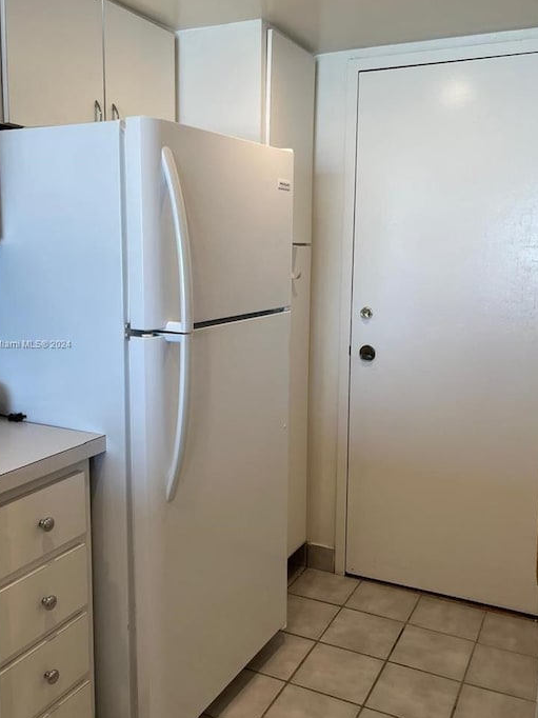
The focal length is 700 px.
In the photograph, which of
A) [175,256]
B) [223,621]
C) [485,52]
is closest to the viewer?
[175,256]

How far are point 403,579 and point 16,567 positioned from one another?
1.86m

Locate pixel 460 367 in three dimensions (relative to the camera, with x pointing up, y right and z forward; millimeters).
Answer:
(-35, 750, 2742)

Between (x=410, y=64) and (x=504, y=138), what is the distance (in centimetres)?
48

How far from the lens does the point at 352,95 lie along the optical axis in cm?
281

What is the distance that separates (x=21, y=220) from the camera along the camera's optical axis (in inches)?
73.1

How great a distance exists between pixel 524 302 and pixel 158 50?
1610mm

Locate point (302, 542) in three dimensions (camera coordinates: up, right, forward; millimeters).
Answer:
(-812, 149, 3117)

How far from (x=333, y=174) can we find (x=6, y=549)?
197cm

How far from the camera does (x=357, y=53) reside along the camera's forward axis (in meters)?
2.78

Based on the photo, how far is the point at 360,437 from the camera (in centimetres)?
297

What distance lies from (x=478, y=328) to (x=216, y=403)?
3.98ft

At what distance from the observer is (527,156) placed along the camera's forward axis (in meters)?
2.55

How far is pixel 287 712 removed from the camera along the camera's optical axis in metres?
2.20

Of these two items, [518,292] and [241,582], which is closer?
[241,582]

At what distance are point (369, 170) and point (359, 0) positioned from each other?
723 mm

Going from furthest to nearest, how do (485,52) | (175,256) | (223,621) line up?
(485,52) > (223,621) > (175,256)

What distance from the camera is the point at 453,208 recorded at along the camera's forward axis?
268 cm

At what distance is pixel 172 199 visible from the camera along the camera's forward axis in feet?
5.55

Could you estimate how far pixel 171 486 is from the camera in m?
1.80

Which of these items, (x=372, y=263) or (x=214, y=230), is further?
(x=372, y=263)

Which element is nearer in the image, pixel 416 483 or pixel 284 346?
pixel 284 346

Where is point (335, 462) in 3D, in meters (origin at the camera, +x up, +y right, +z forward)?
(-0.45, 0.29, 3.04)
